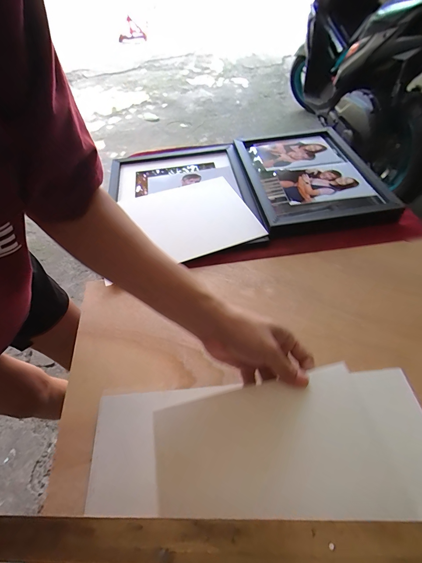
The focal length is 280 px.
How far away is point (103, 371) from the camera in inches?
15.14

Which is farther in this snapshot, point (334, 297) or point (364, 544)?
point (334, 297)

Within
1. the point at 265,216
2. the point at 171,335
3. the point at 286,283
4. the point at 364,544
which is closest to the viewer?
the point at 364,544

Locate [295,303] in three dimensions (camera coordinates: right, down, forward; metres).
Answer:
(0.133, 0.034, 0.438)

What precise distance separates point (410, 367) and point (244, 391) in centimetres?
23.7

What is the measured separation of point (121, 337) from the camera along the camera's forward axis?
1.376 ft

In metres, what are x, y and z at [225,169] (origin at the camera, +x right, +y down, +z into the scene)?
(0.035, -0.274, 0.681)

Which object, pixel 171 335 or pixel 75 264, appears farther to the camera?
pixel 75 264

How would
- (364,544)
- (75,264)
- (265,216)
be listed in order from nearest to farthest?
(364,544) < (265,216) < (75,264)

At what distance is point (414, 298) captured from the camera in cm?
42.9

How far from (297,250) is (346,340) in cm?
18.0

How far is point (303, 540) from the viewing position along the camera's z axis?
6.86 inches

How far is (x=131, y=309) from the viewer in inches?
17.61

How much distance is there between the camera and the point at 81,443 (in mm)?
339

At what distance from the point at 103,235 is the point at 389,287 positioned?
428 mm

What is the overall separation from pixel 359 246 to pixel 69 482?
550 millimetres

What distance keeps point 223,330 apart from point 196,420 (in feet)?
0.342

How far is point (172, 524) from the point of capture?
7.49 inches

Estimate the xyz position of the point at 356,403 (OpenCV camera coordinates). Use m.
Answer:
(0.162, 0.135, 0.310)

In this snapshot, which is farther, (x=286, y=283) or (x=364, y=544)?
(x=286, y=283)

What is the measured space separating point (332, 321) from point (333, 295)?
4.8 centimetres

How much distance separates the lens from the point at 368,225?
507 millimetres

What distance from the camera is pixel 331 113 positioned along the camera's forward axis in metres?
1.763
